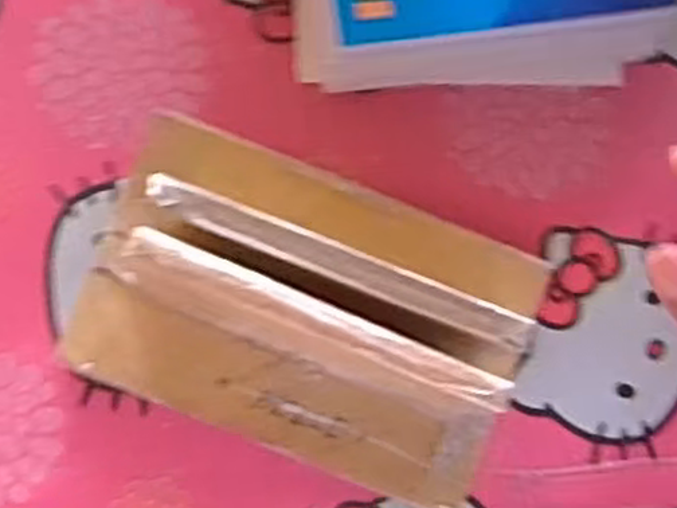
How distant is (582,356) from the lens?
39.0 centimetres

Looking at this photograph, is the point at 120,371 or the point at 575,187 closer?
the point at 120,371

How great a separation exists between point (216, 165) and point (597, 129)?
0.15 m

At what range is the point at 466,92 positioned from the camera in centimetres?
40.1

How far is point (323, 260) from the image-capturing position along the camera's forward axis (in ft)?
1.00

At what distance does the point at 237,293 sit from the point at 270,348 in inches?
2.62

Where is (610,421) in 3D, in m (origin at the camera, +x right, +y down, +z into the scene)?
(0.104, 0.065, 0.387)

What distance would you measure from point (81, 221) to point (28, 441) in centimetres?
8.6

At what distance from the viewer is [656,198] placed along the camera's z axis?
40.5cm

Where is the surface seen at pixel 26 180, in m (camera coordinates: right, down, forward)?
(-0.121, -0.028, 0.370)

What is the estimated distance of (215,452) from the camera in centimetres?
36.4

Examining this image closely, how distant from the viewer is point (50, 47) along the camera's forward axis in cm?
38.0

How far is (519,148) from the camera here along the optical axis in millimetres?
401

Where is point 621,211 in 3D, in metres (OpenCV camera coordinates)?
(0.112, -0.016, 0.403)

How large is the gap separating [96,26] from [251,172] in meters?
0.09

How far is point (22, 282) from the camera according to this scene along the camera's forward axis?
364 millimetres

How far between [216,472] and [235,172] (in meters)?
0.11

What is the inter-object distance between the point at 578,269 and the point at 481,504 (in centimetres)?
9.9

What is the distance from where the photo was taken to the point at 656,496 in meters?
0.39
